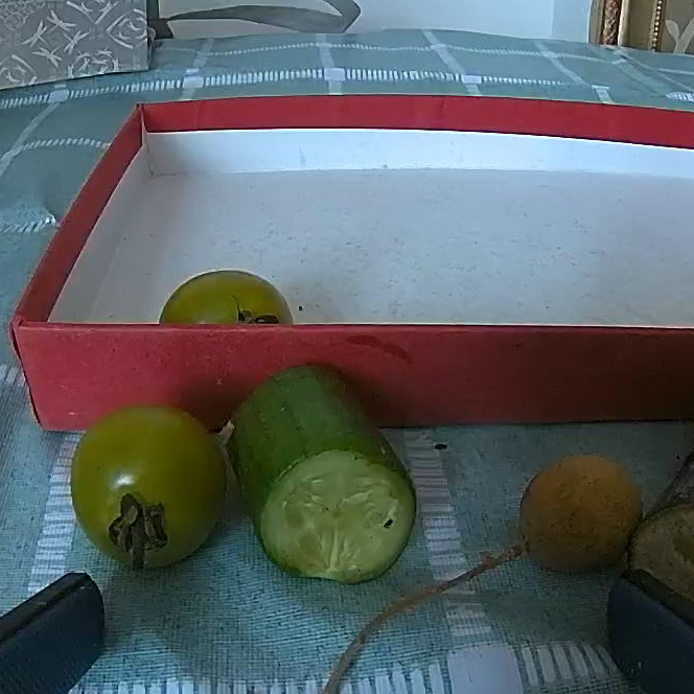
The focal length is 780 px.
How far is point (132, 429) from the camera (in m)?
0.154
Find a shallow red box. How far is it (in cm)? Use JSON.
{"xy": [483, 257], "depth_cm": 28.0}
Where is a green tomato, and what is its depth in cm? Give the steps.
Pixel: (146, 480)
Opposite edges: (148, 407), (148, 567)
Apparent span = 567 - 407 = 160 px
Real span ~ 3.3 cm
Distance = focal length * real span / apparent span = 780 * 3.3 / 160 = 16.1 cm
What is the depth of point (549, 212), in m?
0.315
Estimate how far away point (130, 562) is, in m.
0.154
